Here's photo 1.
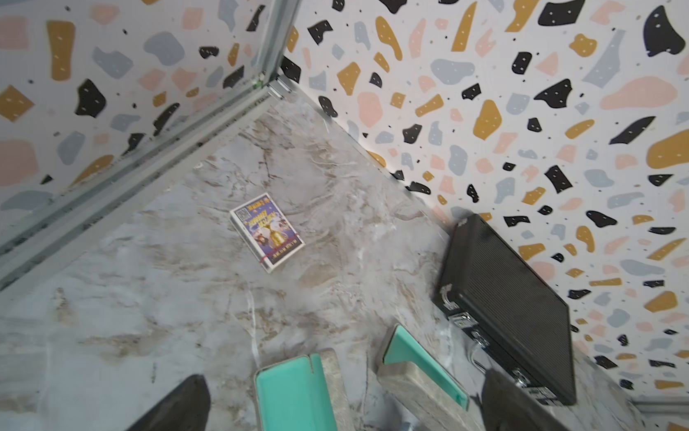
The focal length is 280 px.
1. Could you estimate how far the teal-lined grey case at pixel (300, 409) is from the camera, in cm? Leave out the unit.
30.2
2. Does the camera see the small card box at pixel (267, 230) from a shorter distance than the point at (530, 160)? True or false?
true
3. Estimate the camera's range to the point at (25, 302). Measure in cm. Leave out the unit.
23.8
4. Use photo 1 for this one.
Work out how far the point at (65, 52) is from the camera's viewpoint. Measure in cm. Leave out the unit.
24.7
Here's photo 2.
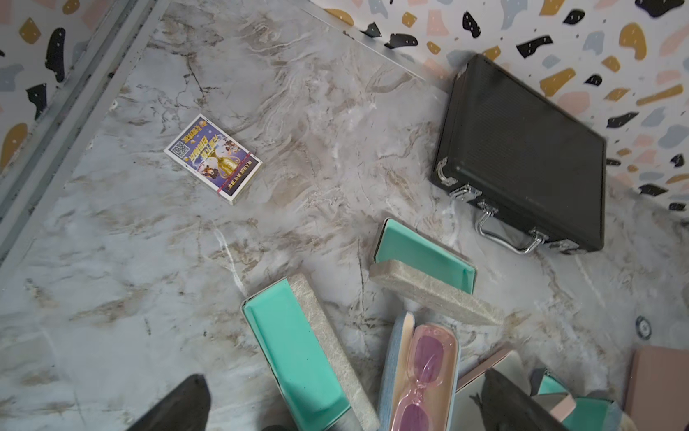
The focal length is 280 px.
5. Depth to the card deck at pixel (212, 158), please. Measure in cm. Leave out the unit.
32.3
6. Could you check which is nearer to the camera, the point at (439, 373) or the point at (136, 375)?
point at (136, 375)
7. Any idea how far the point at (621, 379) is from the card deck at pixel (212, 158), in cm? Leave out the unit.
72.1
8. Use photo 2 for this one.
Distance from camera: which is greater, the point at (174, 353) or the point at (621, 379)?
point at (621, 379)
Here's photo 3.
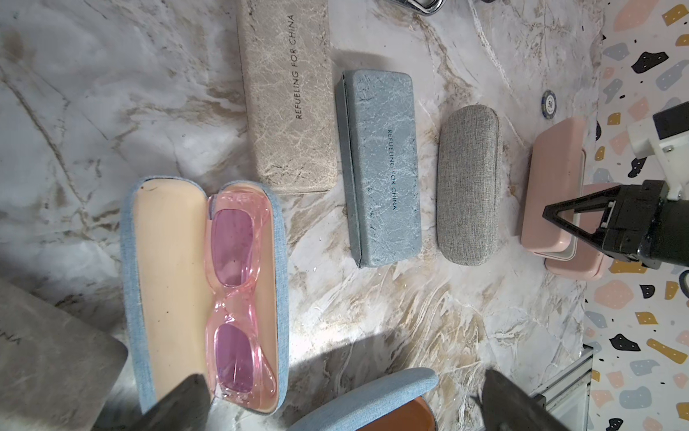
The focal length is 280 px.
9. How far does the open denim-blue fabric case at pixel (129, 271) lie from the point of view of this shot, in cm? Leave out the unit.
14.8
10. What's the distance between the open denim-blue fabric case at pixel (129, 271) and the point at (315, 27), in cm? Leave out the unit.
19.6
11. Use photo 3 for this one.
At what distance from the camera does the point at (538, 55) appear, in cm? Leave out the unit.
41.4
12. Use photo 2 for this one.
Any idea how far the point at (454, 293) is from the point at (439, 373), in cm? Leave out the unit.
9.6
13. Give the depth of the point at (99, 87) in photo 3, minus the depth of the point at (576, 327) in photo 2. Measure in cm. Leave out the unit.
-28.0
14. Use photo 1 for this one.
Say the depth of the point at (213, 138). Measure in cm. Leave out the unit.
42.8
